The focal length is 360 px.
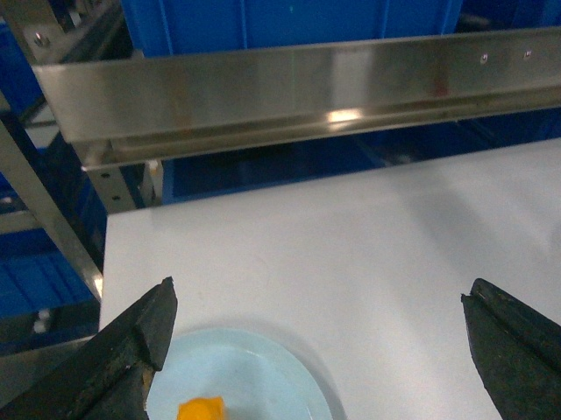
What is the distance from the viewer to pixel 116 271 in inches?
14.58

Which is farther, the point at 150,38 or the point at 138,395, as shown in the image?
the point at 150,38

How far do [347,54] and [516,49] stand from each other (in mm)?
209

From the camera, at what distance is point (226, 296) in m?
0.35

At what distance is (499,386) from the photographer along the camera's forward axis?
0.09m

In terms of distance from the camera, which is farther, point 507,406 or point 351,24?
point 351,24

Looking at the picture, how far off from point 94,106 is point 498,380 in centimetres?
33.9

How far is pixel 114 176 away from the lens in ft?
1.63

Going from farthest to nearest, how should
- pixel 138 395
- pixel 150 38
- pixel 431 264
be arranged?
pixel 431 264 > pixel 150 38 > pixel 138 395

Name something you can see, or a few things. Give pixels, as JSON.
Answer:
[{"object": "yellow block", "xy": [199, 408]}]

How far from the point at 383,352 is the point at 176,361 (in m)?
0.18

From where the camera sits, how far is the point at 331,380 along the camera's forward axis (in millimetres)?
299

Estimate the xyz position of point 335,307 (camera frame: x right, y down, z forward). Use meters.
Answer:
(0.046, 0.089, 0.348)

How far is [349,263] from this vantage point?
1.268 feet

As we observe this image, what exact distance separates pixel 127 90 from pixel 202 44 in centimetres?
7.6

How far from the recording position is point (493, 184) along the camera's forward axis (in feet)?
1.60

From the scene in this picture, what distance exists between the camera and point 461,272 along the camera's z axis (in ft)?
1.26

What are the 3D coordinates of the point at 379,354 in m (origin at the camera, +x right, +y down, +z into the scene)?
(0.082, 0.123, 0.316)
